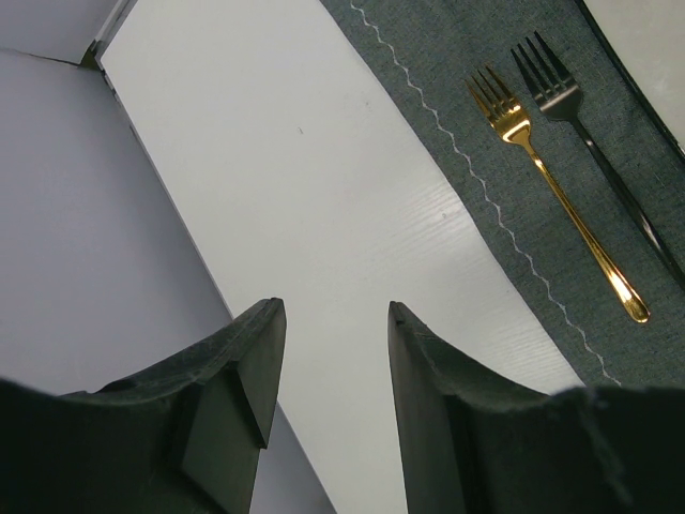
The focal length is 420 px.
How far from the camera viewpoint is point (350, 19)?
1.143 feet

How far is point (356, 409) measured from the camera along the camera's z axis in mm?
428

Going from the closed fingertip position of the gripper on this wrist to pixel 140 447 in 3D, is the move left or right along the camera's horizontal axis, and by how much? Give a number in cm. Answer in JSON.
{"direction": "left", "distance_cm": 2.2}

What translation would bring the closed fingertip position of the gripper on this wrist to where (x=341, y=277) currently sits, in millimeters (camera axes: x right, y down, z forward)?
(-1, 0, 256)

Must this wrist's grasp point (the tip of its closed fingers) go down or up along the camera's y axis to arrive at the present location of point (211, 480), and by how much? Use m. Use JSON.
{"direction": "down", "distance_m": 0.023}

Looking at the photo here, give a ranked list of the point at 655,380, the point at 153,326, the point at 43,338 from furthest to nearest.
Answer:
the point at 153,326, the point at 43,338, the point at 655,380

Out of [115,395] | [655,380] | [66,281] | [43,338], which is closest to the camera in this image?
[115,395]

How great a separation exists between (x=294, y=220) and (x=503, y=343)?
0.224 metres

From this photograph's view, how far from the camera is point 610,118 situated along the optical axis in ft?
0.908

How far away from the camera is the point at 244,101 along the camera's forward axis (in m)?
0.419

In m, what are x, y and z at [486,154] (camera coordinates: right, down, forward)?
(0.106, -0.081, 0.319)

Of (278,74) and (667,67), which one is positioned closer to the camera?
(667,67)

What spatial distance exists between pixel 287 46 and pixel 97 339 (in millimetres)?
336

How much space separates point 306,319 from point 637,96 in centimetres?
33.0

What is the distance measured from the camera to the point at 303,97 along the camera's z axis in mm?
387

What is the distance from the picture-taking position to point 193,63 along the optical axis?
44.2cm

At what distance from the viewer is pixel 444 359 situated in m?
0.090

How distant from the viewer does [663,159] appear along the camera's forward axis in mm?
269

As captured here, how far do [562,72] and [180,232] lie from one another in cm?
46.2

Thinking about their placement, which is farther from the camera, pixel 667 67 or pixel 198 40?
pixel 198 40

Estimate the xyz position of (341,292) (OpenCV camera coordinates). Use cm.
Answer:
(-0.5, 3.1, 40.9)

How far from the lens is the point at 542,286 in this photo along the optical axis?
318 mm

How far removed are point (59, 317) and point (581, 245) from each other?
0.455m

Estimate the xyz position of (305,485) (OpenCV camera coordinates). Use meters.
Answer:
(-0.051, 0.276, 0.511)

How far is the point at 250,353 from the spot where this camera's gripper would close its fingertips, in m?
0.053

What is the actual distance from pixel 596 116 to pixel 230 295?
1.281ft

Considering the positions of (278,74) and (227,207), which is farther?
(227,207)
